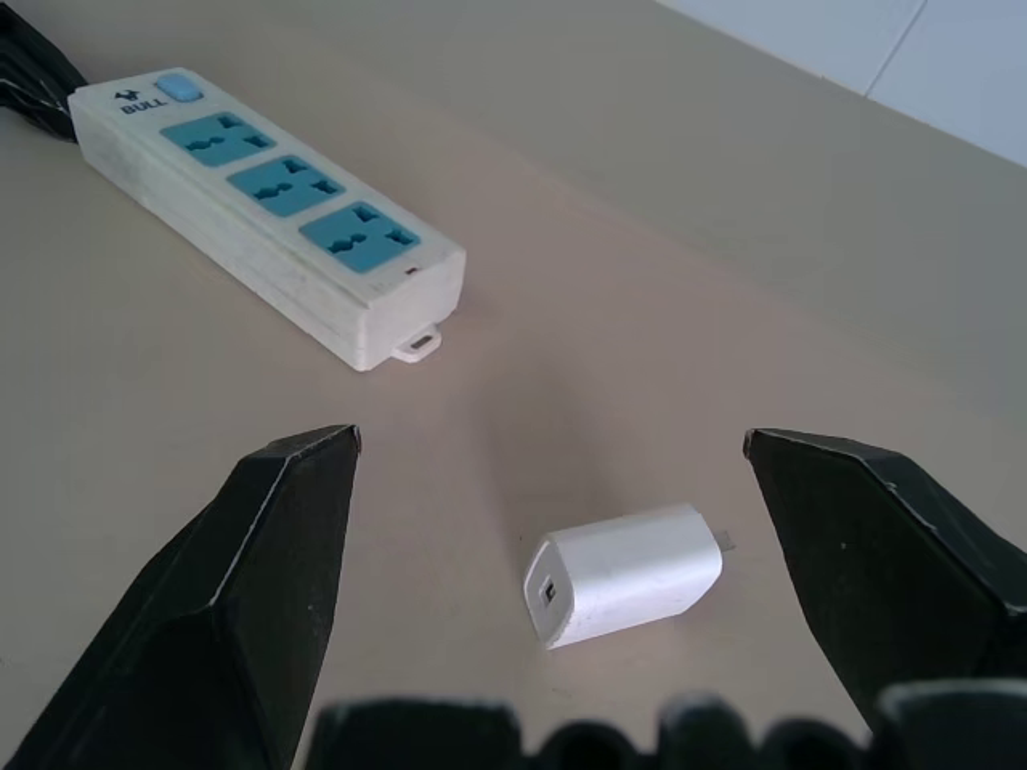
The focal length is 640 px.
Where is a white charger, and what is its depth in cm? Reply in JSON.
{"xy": [621, 576], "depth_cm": 17.4}
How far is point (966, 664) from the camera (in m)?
0.061
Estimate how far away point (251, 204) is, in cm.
24.4
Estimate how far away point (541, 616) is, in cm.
19.0
